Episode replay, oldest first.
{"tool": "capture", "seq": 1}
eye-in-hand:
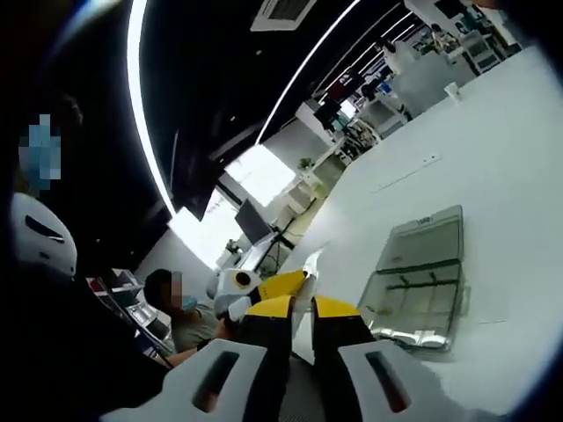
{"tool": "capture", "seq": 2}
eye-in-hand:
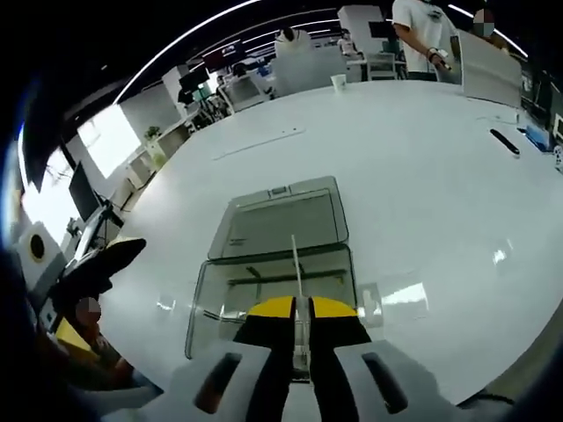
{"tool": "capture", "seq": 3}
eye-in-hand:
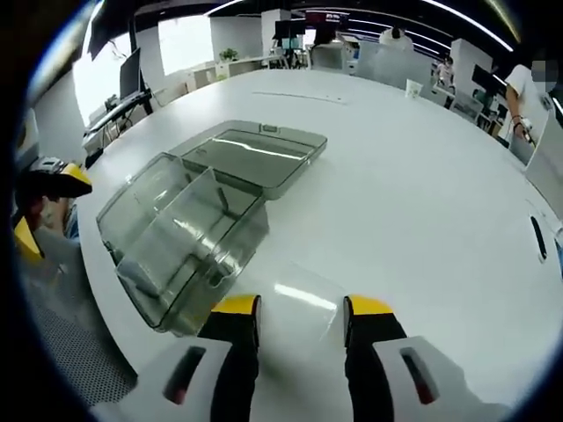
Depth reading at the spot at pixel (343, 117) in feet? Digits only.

1.1

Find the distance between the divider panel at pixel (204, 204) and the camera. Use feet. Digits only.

0.5

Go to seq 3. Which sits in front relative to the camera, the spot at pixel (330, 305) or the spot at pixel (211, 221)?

spot at pixel (330, 305)

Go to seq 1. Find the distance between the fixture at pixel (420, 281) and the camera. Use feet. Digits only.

0.8

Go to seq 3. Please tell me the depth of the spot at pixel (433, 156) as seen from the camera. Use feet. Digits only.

0.8

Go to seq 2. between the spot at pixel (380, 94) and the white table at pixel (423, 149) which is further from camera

spot at pixel (380, 94)

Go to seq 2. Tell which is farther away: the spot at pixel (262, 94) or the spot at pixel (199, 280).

spot at pixel (262, 94)

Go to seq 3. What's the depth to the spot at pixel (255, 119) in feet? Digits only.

1.1

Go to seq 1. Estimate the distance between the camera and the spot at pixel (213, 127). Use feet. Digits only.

10.2

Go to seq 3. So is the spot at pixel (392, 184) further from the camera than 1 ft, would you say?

No.

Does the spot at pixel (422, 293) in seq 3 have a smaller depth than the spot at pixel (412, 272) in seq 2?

Yes.

